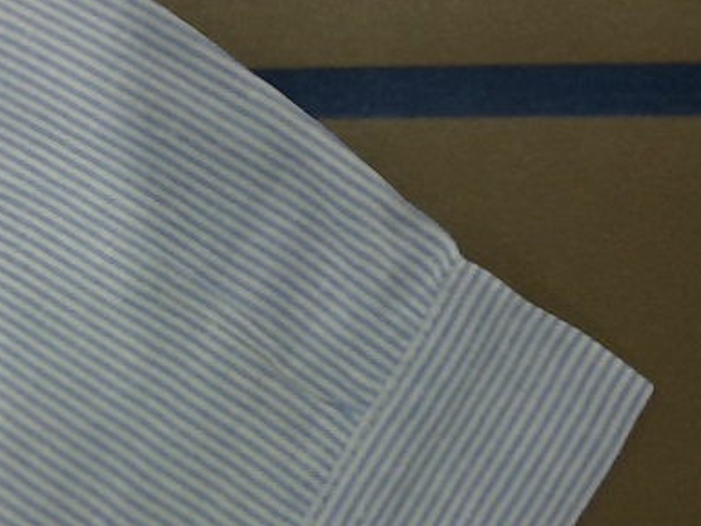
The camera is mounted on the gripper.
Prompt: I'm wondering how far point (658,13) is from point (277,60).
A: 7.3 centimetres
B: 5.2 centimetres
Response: A: 7.3 centimetres

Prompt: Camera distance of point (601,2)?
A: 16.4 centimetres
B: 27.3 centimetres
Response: A: 16.4 centimetres

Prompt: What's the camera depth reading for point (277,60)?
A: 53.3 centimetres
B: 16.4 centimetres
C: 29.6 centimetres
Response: B: 16.4 centimetres

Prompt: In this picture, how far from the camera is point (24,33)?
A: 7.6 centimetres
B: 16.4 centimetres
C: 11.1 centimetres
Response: B: 16.4 centimetres

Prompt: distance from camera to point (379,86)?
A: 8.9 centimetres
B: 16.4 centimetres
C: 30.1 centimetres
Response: B: 16.4 centimetres

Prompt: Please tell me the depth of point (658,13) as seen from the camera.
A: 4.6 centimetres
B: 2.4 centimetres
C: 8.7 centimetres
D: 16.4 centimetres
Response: D: 16.4 centimetres

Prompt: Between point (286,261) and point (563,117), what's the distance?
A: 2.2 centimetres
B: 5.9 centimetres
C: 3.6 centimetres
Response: B: 5.9 centimetres

